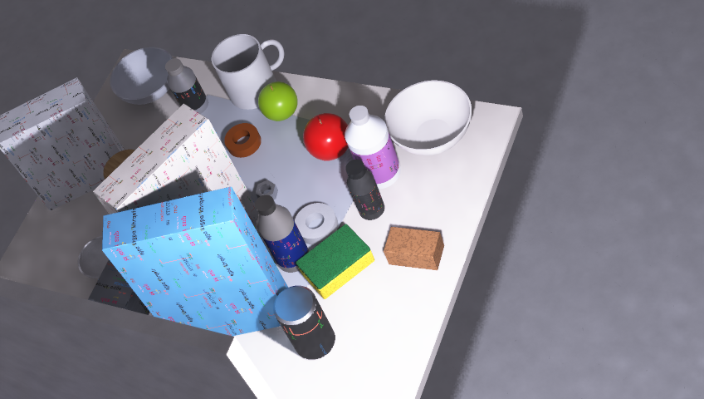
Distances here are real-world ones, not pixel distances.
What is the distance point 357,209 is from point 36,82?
6.227 feet

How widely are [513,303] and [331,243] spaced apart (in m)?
0.955

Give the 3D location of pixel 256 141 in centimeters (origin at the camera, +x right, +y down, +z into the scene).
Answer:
(-16.7, -10.1, 204.9)

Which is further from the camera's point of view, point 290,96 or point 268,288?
point 290,96

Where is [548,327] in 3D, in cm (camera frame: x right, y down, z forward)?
(44.6, 28.9, 265.4)

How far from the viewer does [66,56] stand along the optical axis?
3.547 meters

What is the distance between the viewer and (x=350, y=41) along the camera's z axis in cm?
329.9

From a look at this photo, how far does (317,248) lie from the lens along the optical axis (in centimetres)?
186.1

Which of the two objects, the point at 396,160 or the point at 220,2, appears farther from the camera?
the point at 220,2

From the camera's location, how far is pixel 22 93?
11.482 ft

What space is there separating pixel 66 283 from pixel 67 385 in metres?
0.567

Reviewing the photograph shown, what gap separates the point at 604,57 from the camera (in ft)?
10.004

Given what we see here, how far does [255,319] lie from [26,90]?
6.383 feet

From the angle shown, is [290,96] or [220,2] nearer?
[290,96]

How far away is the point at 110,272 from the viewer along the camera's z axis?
1895 mm

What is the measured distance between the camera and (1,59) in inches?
142.07

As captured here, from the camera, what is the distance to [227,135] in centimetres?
206.9
